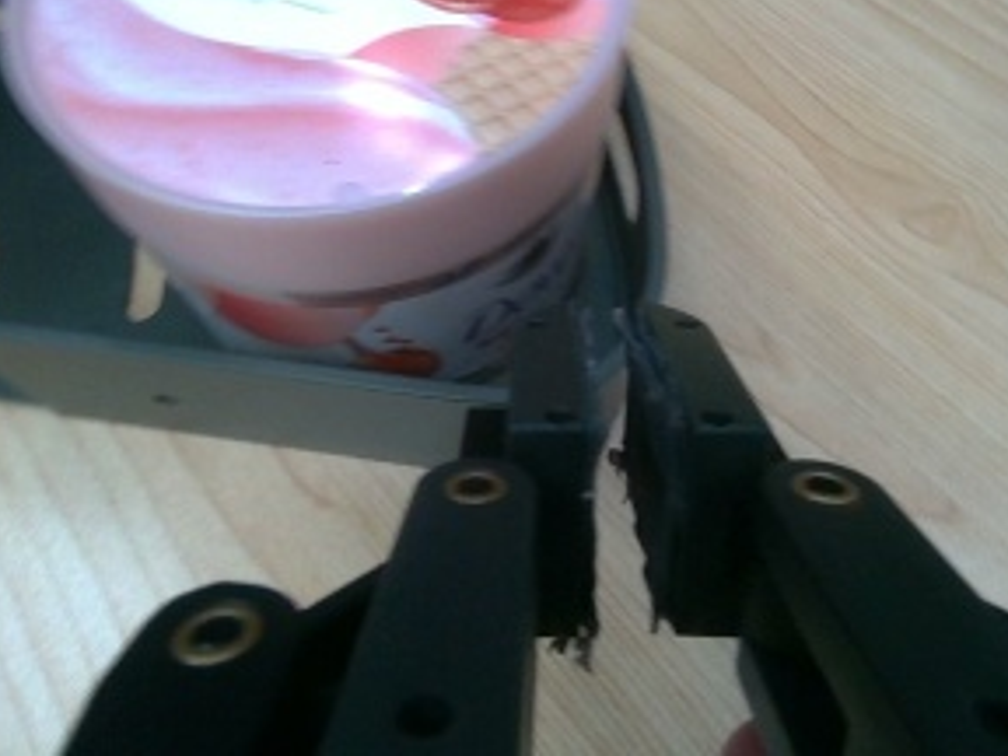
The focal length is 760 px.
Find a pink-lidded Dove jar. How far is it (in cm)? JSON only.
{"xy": [313, 85], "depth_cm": 10.7}
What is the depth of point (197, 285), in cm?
12.0
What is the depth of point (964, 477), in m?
0.160
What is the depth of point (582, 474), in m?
0.075
